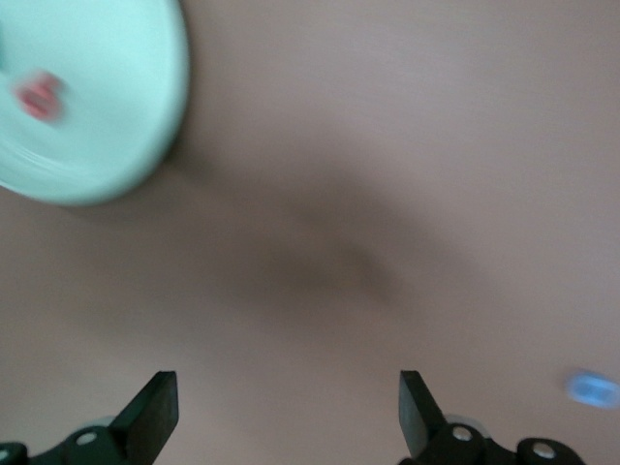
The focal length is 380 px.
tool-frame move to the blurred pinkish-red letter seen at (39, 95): 7 inches left, 6 inches up and 4 inches forward
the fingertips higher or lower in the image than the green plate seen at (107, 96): lower
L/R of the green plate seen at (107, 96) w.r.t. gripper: left
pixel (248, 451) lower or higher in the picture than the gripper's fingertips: lower
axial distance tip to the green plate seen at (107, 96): 4 inches
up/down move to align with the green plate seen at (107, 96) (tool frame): 6 inches up
